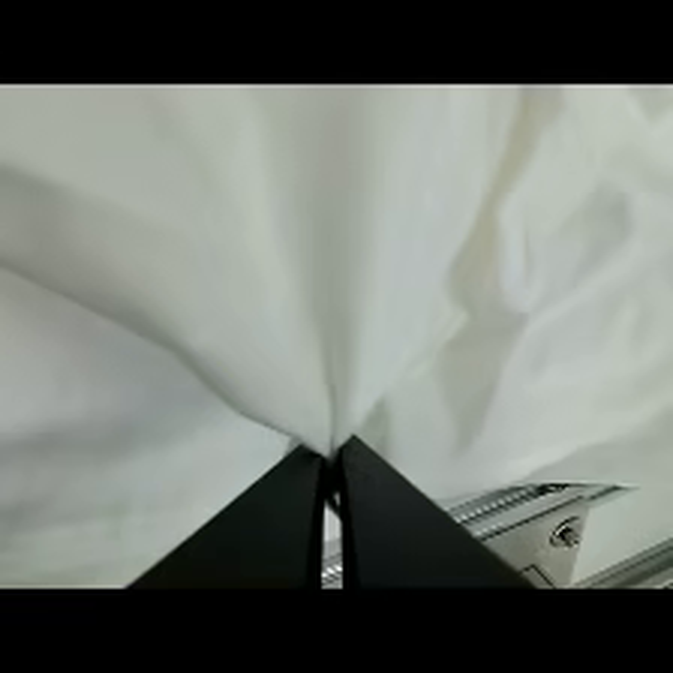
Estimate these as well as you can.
(1) Judge whether the surface at [641, 524] lies more than 30cm away from the camera. Write 1 for yes and 0 for no.
Solution: 1
(2) Which lies at a shorter distance from the camera: the surface at [623, 166] or the surface at [437, 488]? Tell me briefly.
Solution: It looks like the surface at [623, 166] is nearer.
(3) Of the surface at [467, 452] and the surface at [476, 178], which is a longer way from the camera? Tell me briefly.
Solution: Probably the surface at [467, 452].
(4) What depth does the camera see the surface at [31, 298] at? Round it. Tell me briefly.
Solution: Its depth is about 21cm.
(5) Along the viewing direction, how far away is the surface at [470, 226]? Round it. Tell me briefly.
Solution: It's roughly 27cm from the lens.
